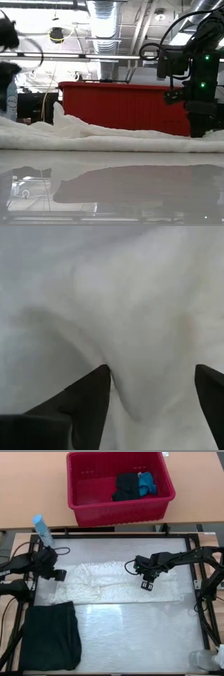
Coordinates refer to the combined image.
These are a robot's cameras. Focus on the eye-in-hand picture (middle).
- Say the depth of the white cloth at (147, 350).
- 16.0 cm
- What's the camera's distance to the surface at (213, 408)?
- 8.1 cm
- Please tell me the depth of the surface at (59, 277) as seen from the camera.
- 14.0 cm
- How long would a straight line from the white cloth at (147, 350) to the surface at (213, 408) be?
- 8.3 cm
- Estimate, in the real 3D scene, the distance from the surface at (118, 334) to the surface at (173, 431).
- 10.3 cm
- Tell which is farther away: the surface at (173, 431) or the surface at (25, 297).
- the surface at (173, 431)
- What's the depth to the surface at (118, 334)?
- 15.2 cm
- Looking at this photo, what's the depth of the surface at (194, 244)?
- 15.9 cm
